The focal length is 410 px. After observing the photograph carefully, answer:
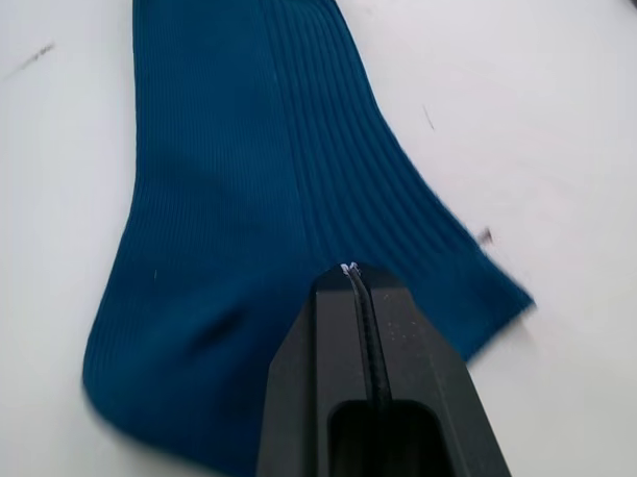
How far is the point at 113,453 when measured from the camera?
0.078 metres

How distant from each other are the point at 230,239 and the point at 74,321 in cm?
4.0

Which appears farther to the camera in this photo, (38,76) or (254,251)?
(38,76)

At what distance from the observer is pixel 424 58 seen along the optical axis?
0.506 ft

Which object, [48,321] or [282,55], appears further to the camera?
[282,55]

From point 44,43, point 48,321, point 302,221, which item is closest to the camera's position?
point 48,321

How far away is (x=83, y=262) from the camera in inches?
3.79

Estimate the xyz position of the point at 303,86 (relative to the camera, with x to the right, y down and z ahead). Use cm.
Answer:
(-0.5, -5.0, 13.3)

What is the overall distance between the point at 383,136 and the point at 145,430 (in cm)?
10.1

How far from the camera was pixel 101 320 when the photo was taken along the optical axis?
3.63 inches

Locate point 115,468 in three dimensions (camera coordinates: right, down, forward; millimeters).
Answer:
(-39, 44, 77)

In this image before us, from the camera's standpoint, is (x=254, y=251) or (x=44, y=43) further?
(x=44, y=43)

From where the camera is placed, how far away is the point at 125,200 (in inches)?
4.19

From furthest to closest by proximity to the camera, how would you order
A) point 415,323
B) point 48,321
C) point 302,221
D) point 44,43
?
point 44,43
point 302,221
point 48,321
point 415,323

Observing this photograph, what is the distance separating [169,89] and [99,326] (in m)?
0.076

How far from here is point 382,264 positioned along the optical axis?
0.355 ft

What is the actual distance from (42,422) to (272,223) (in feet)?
0.216

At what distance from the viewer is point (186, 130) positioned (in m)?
0.119

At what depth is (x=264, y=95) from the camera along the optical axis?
0.128m

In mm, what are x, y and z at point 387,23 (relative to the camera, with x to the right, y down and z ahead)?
(27, -86, 162)

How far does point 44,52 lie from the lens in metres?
0.131

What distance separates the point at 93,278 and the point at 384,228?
74 millimetres

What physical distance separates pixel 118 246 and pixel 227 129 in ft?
0.150
